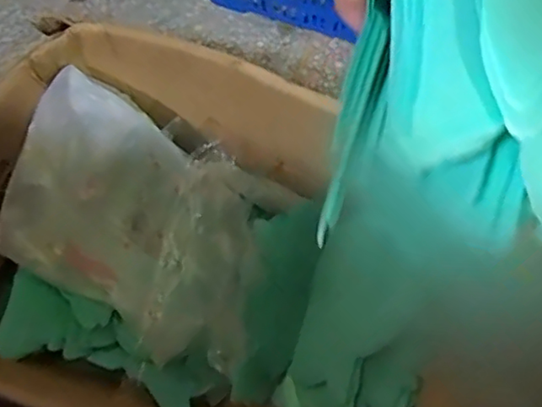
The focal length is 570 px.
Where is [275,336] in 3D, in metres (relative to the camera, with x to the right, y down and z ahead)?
(0.006, 0.179, 0.775)

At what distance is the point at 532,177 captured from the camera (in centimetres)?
20.7

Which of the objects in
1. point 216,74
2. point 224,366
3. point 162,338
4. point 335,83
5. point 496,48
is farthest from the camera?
point 335,83

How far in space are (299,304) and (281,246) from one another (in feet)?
0.284

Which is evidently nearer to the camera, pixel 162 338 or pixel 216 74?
pixel 162 338

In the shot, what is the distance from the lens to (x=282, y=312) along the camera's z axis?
0.789 metres

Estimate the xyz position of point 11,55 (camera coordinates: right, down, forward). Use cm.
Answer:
(-46.1, -26.3, 105.3)

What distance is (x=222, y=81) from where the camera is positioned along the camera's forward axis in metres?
0.845

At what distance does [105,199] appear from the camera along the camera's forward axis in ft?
2.403

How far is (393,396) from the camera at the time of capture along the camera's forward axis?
2.367 feet

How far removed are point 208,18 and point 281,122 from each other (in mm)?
296

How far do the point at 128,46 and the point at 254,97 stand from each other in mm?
200

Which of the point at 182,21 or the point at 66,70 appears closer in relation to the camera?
the point at 66,70

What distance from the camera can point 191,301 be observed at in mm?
734

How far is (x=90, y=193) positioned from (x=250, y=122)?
25.8 cm

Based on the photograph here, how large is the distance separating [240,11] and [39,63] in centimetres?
44.6

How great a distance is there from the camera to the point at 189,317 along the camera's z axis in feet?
2.411

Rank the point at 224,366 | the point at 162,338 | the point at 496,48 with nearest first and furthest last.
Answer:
the point at 496,48 → the point at 224,366 → the point at 162,338

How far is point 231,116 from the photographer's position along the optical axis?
845mm

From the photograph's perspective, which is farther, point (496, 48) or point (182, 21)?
point (182, 21)

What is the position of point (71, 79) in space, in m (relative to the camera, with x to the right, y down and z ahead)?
(-0.246, -0.152, 0.726)

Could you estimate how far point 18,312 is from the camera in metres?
0.725

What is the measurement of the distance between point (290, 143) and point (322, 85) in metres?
0.172
